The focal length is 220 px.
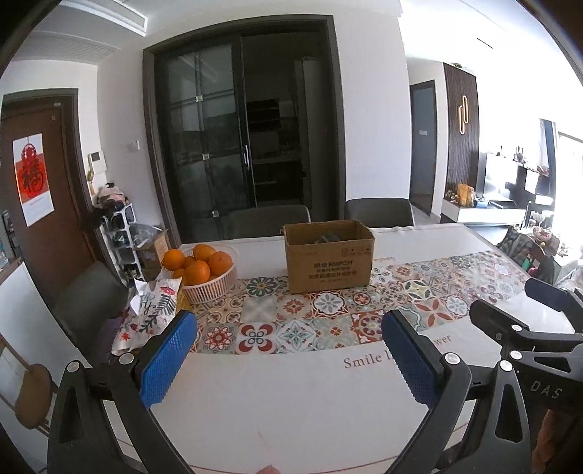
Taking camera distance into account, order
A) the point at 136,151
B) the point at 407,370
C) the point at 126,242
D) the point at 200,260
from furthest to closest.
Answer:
the point at 126,242
the point at 136,151
the point at 200,260
the point at 407,370

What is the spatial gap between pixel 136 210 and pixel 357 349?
2.091 meters

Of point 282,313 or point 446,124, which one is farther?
point 446,124

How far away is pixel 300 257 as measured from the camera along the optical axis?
22.35 inches

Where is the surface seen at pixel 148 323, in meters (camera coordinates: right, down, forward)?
(-0.265, 0.142, 0.345)

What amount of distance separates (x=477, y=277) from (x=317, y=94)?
1.739m

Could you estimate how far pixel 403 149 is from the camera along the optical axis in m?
1.556

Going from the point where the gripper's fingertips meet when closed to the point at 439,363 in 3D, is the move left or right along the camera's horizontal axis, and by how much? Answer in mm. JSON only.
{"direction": "right", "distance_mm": 57}

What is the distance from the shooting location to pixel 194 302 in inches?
23.44

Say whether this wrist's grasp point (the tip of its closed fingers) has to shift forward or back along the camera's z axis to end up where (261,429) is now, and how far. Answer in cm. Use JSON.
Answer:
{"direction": "forward", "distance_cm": 16.6}

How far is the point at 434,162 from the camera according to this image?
2.628 m

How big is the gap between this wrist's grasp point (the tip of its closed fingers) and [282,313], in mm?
454

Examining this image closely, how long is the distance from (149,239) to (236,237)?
1178 mm

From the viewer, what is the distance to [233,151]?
64.81 inches

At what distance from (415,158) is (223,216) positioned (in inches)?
140.70

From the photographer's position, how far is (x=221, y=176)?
1.743 meters

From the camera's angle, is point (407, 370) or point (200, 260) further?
point (200, 260)

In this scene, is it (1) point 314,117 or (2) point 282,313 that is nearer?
(2) point 282,313

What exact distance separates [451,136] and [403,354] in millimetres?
3302

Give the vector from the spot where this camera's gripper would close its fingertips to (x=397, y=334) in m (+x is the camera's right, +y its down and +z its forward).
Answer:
(0.051, 0.006, -0.040)

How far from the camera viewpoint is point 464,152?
219.9cm

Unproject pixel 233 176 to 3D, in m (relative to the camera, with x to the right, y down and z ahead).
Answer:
(-0.458, -0.589, 1.747)

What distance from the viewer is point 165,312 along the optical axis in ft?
1.264

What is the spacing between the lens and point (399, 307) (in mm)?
536

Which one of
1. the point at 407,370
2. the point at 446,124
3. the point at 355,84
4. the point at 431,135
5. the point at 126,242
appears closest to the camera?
the point at 407,370

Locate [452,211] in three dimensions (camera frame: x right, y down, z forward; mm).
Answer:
(2132, -480, 2338)

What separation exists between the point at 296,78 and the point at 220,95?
2.121 ft
